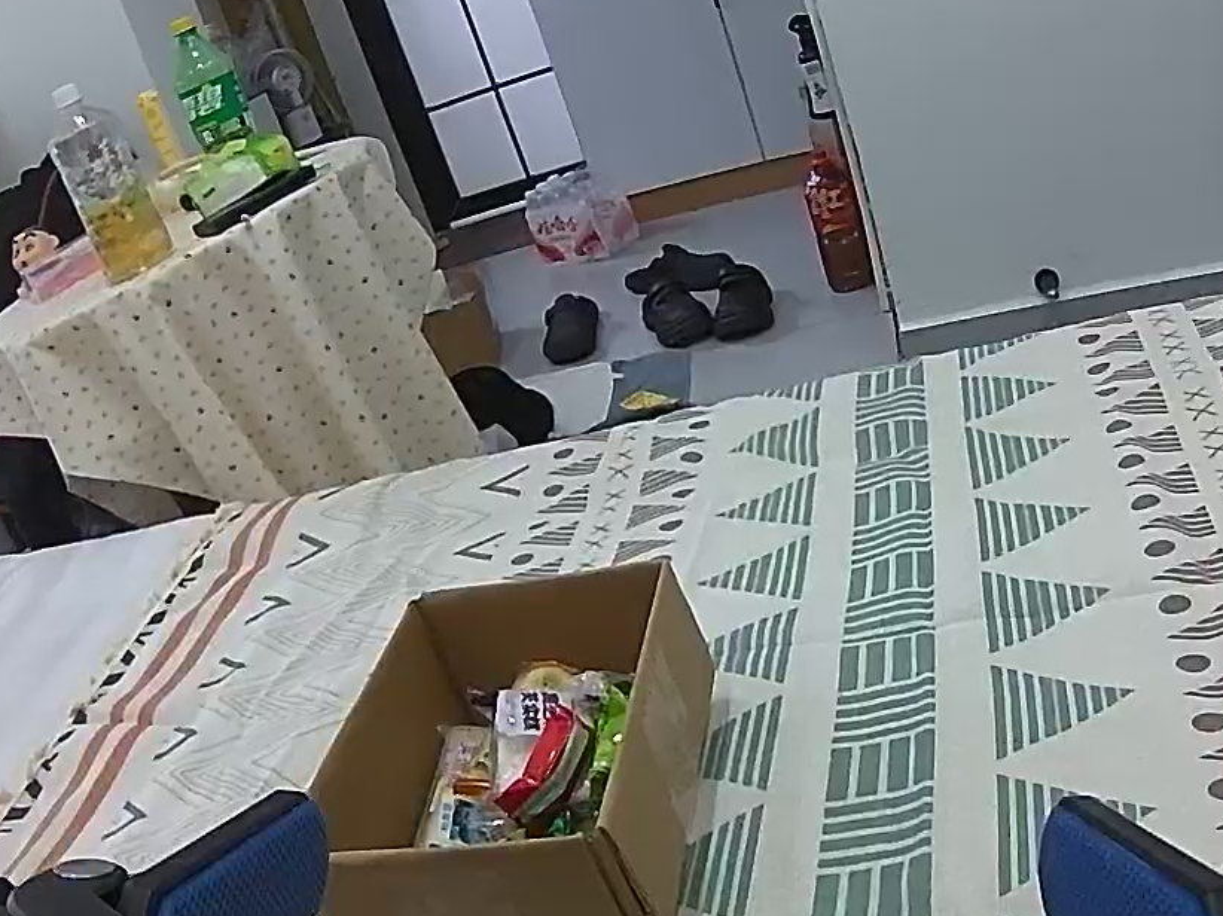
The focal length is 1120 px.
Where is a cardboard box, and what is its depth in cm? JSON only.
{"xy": [561, 906], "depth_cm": 41.5}
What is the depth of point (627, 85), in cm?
272.7
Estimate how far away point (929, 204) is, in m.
1.699
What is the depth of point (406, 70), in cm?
323.6
